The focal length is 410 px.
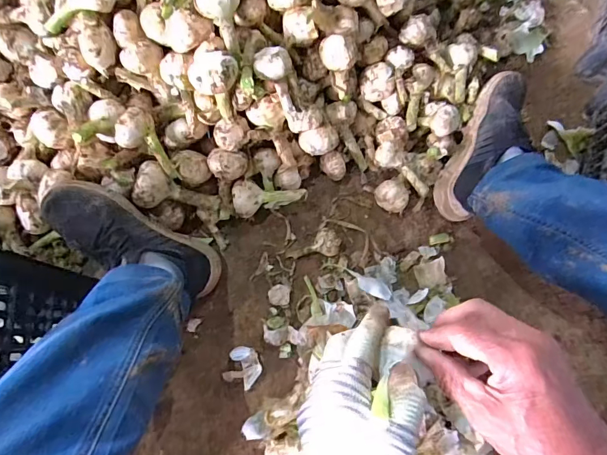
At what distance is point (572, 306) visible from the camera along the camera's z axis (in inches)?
24.94

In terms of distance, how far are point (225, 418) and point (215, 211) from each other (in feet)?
1.000

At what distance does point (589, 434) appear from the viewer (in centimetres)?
24.8

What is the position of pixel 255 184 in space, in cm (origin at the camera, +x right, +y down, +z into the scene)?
(-7.7, -6.9, 65.2)

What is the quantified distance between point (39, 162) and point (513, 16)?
90.3 centimetres

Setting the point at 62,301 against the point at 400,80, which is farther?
the point at 400,80

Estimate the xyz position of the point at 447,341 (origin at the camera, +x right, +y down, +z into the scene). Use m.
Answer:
(0.105, 0.083, 0.299)

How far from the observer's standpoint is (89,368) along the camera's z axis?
0.383m

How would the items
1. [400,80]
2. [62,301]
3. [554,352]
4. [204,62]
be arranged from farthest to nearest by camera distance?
1. [400,80]
2. [62,301]
3. [204,62]
4. [554,352]

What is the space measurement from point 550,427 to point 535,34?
2.610ft

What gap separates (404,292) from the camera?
0.640m

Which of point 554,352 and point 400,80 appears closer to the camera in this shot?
point 554,352

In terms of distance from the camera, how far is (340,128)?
0.661 meters

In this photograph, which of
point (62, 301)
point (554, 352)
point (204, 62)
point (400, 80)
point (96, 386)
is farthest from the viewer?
point (400, 80)

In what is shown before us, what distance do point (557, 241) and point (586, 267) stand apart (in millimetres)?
43

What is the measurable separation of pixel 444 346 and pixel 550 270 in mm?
299

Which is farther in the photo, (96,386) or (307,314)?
(307,314)

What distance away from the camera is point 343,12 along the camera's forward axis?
1.909ft

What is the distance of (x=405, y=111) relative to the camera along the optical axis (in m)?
0.683

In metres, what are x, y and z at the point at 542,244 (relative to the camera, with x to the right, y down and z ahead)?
(0.302, 0.021, 0.518)

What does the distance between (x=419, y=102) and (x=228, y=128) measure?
1.048ft

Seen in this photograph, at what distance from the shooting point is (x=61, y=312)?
1.852 feet

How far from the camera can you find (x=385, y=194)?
649 mm
